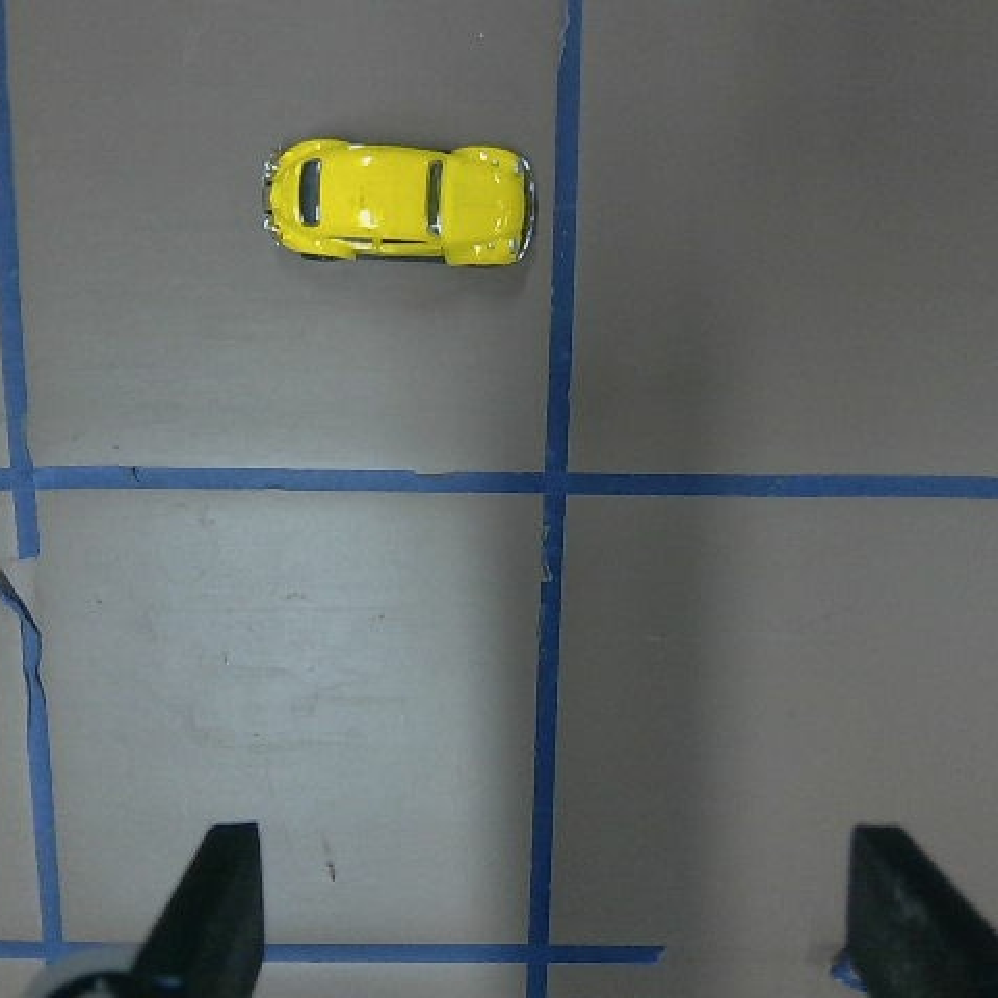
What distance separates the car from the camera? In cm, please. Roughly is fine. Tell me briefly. Approximately 38 cm.
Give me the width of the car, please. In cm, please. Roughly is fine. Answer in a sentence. My estimate is 4 cm.
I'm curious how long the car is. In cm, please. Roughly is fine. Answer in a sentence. It measures roughly 11 cm.
